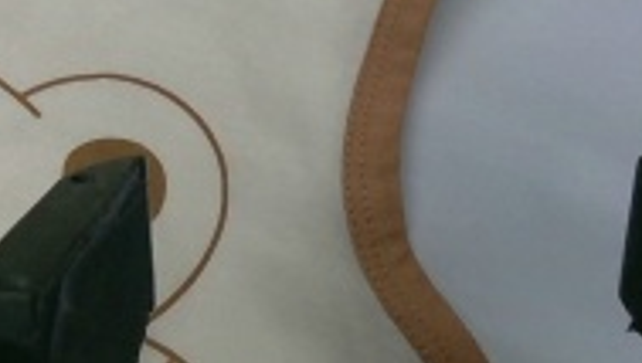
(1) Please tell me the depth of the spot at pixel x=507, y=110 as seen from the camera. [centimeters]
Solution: I'd say 16.7 centimeters.
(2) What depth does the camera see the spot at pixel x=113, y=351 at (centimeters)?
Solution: 8.4 centimeters.
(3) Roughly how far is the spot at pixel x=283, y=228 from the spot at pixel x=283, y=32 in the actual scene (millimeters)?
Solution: Best guess: 48 millimeters.
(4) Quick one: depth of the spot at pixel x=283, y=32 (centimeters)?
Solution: I'd say 17.2 centimeters.
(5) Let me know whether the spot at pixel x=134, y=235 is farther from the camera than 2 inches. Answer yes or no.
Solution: yes
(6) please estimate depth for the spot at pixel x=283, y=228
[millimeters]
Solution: That's 155 millimeters.
